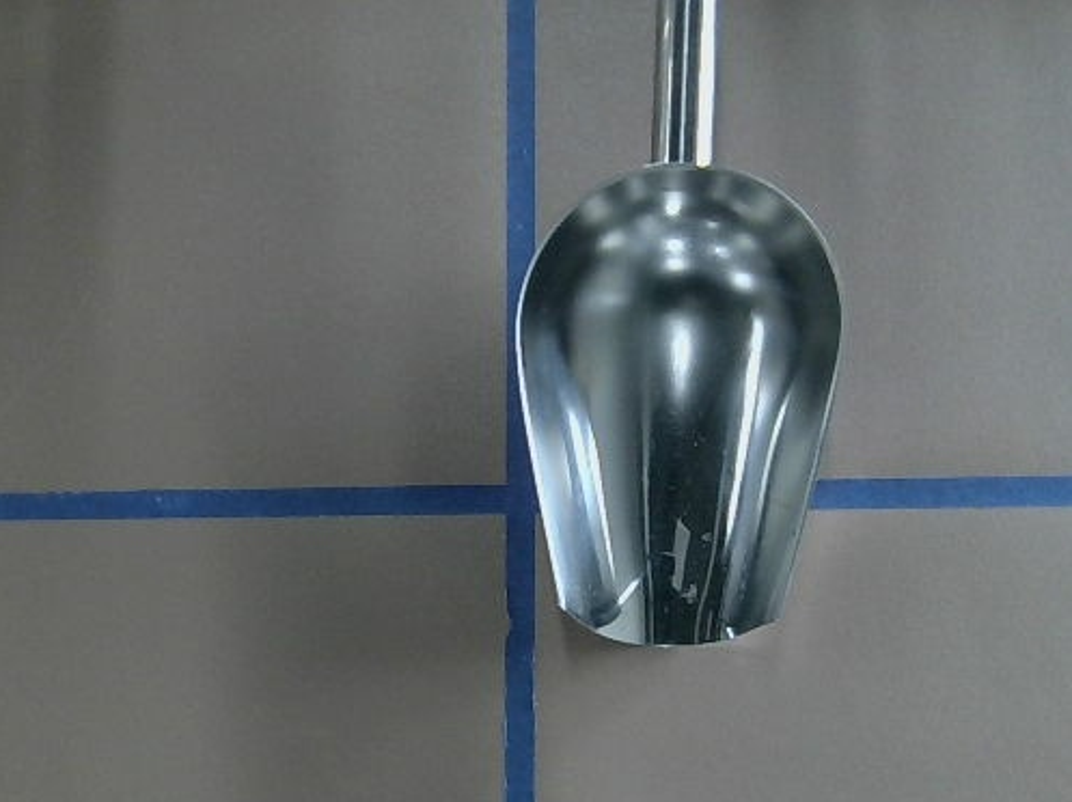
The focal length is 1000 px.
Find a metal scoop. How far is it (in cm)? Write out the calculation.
Location: (680, 408)
Endpoints: (516, 322), (840, 322)
Apparent span = 840 − 516 = 324 px
Real span ≈ 9.6 cm
Depth = focal length × real span ÷ apparent span = 1000 × 9.6 ÷ 324 = 29.6 cm
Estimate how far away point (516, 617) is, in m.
0.34
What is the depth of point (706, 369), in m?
0.30
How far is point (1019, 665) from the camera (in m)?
0.32
